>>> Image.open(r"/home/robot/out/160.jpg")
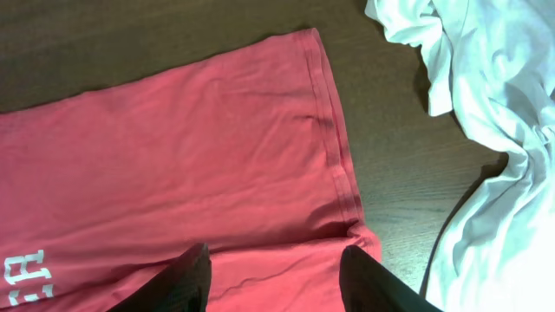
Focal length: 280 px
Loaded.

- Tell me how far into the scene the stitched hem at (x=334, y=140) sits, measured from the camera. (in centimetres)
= 29.3
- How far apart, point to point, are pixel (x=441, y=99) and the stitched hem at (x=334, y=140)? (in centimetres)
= 11.0
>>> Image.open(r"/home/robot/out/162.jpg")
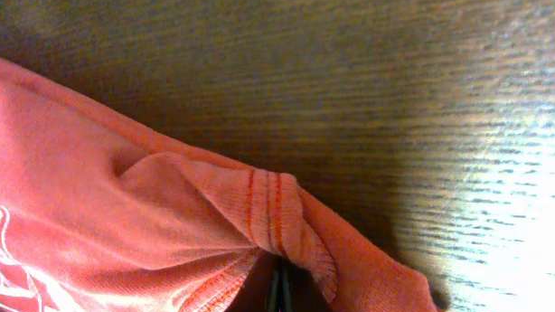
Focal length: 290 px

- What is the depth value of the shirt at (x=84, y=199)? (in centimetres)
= 11.3
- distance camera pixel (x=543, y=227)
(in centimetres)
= 6.9
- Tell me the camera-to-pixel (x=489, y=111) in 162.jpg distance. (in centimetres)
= 6.5
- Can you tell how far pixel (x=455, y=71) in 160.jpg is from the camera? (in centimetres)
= 27.3
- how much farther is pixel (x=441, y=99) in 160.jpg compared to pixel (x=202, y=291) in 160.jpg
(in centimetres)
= 18.8
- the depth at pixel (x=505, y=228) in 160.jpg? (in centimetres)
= 27.5
